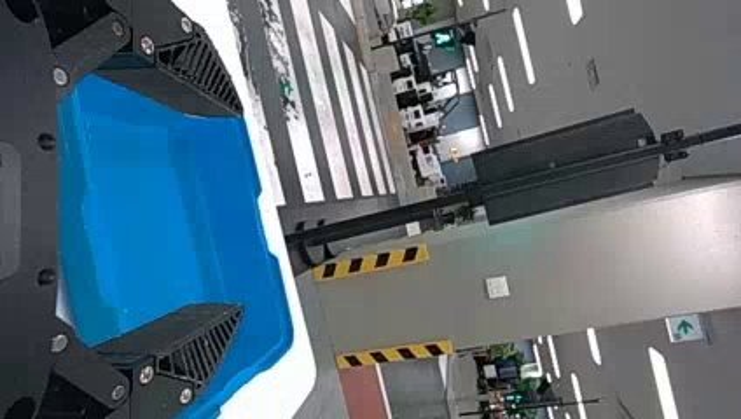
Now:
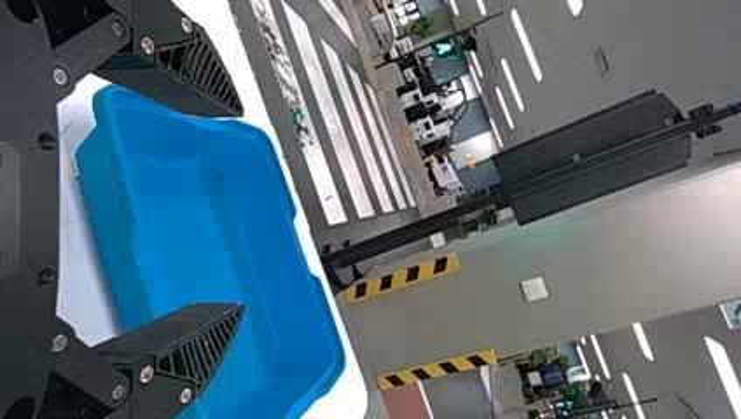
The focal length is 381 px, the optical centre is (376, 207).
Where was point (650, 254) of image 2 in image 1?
[610, 265]
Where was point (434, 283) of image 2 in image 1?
[402, 271]
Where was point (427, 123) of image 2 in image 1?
[417, 111]
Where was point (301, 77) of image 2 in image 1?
[294, 49]
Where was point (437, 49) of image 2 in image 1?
[436, 39]
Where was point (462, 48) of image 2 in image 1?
[461, 40]
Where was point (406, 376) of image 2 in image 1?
[364, 357]
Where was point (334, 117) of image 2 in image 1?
[323, 94]
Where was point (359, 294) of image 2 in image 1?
[327, 273]
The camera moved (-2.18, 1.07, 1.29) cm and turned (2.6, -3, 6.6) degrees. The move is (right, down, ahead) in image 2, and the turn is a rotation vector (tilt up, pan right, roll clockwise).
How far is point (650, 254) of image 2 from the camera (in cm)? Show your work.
Match in image 1: (610, 265)
Lens distortion: small
Corrected for the turn = (610, 265) rotated by (-2.6, 3, -6.6) degrees = (646, 255)
Disparity in x = 646 − 650 = -4 px, too small to triangulate
Depth ≈ 210.6 cm
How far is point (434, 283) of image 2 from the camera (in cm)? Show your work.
Match in image 1: (402, 271)
Lens distortion: small
Corrected for the turn = (402, 271) rotated by (-2.6, 3, -6.6) degrees = (431, 285)
Disparity in x = 431 − 434 = -3 px, too small to triangulate
Depth ≈ 244.0 cm
